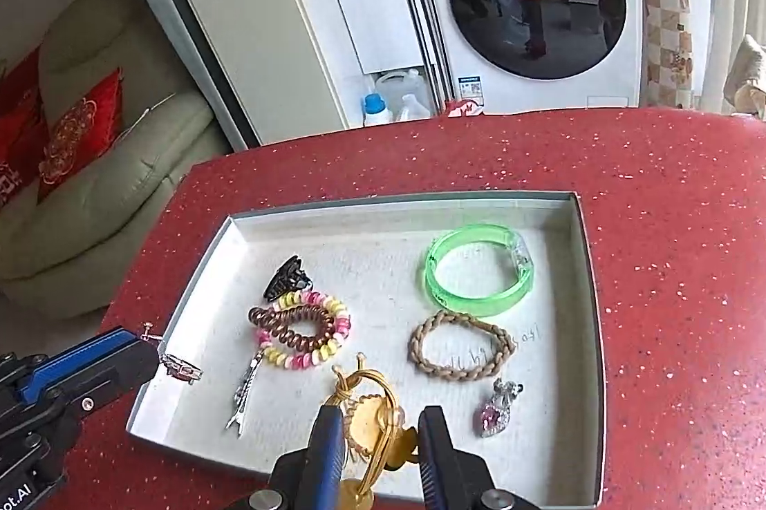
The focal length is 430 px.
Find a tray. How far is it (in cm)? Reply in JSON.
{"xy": [590, 327], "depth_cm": 21.8}
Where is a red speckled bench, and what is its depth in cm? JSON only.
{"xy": [735, 327], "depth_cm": 21.0}
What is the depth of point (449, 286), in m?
0.290
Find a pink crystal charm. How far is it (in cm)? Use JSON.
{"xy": [500, 410], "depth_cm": 21.9}
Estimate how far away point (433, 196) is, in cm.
30.2
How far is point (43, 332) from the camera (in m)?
1.370
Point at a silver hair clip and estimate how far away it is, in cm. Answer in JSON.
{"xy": [245, 399], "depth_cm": 27.7}
